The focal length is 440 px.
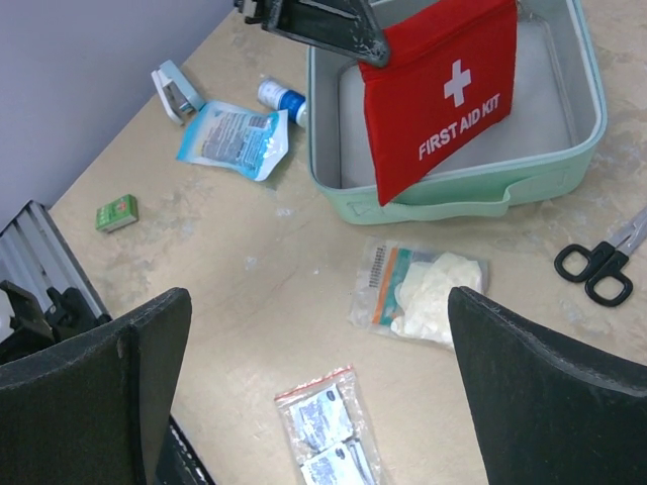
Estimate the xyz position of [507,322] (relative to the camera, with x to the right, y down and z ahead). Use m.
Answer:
(0.045, 0.019, 0.106)

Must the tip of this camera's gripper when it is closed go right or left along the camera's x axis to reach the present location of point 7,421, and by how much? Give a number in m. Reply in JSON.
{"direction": "left", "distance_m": 0.045}

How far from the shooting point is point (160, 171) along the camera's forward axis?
610mm

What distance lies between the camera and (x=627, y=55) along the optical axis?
1.423 ft

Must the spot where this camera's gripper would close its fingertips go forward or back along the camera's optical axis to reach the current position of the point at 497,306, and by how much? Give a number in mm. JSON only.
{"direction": "back", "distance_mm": 31}

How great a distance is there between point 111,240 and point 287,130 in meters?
0.287

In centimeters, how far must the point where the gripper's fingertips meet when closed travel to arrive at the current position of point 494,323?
5.9

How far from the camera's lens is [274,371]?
1.495ft

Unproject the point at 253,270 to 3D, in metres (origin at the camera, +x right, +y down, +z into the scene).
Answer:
(-0.081, 0.032, 0.505)

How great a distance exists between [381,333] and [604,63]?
1.152ft

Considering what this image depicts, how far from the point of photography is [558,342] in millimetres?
94

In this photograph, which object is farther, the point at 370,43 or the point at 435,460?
the point at 435,460

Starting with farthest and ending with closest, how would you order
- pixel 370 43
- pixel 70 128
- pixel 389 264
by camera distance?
pixel 70 128, pixel 389 264, pixel 370 43

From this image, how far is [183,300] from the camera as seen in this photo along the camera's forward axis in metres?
0.142

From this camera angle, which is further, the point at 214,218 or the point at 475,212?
the point at 214,218

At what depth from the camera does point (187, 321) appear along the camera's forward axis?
5.79 inches

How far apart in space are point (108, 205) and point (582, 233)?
1.864ft

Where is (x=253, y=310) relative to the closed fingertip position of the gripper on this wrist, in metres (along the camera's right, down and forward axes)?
(-0.076, 0.058, 0.338)

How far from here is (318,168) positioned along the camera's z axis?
0.431m

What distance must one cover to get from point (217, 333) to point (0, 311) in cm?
20.8

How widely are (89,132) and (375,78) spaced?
54.4cm

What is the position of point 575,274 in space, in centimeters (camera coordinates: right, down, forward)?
(22.3, 2.8, 38.6)

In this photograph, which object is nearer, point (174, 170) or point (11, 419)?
point (11, 419)

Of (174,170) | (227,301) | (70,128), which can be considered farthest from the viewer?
(70,128)

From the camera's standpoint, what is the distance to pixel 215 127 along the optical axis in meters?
0.578

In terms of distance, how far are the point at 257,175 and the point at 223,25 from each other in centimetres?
28.9

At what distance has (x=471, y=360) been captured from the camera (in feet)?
0.416
